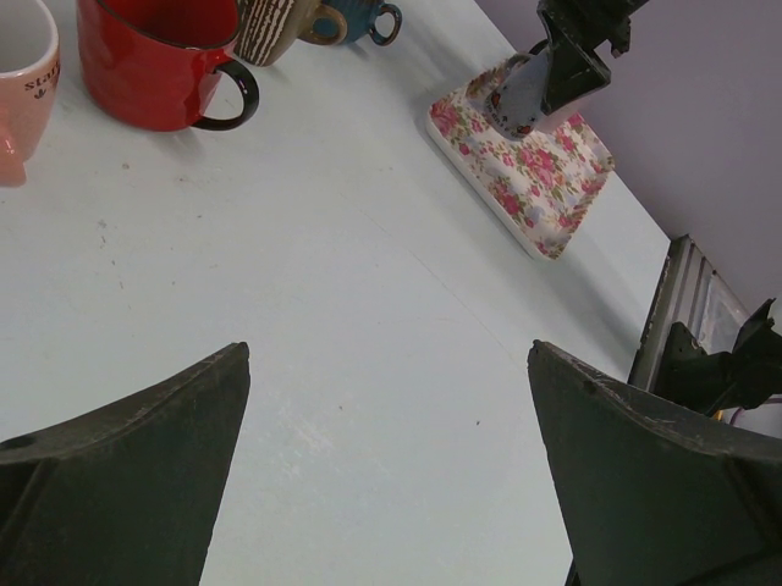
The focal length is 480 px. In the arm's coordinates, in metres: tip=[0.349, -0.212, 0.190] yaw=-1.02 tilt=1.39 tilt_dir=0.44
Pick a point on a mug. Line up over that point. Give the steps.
Mug: pixel (155, 57)
Spot straight below the gripper: (240, 445)
Offset right in the picture ≈ -0.097 m
Offset up in the picture ≈ 0.197 m
Picture right, in the arm's axes = (cos(yaw), sin(yaw)) = (cos(-1.02), sin(-1.02)) = (0.523, -0.852)
Picture up, in the arm's axes = (-sin(yaw), cos(yaw)) = (0.852, 0.523)
Move = offset right × picture right + offset up × picture up = -0.097 × (0.523, -0.852) + 0.197 × (0.852, 0.523) = (0.117, 0.186) m
New position = tip + move = (0.349, -0.212) + (0.117, 0.186) = (0.466, -0.026) m
Distance to move = √(0.117² + 0.186²) = 0.220 m
Lined up to begin with (within 0.02 m)? 0.220 ≥ 0.02, so no
